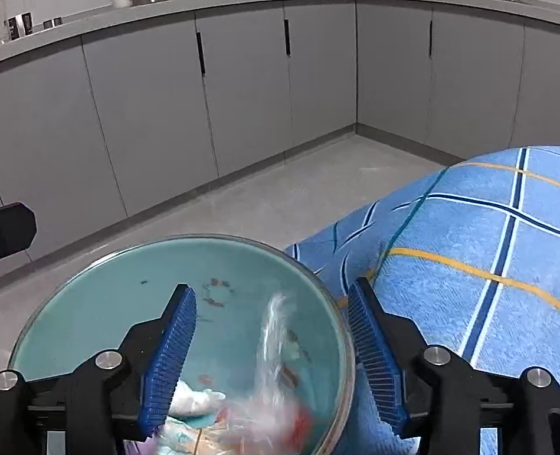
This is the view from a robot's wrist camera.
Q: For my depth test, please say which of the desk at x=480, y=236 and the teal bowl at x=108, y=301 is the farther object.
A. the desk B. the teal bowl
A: B
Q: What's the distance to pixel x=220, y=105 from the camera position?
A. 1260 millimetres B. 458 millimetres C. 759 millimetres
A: A
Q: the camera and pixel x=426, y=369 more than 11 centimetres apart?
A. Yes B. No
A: B
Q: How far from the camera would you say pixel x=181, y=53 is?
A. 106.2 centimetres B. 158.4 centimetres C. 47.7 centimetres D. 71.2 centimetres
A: A
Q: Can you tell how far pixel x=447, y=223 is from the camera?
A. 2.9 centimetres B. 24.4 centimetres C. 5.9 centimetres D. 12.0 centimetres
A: B
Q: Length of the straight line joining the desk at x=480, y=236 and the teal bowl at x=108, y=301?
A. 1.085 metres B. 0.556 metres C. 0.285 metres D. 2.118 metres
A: C
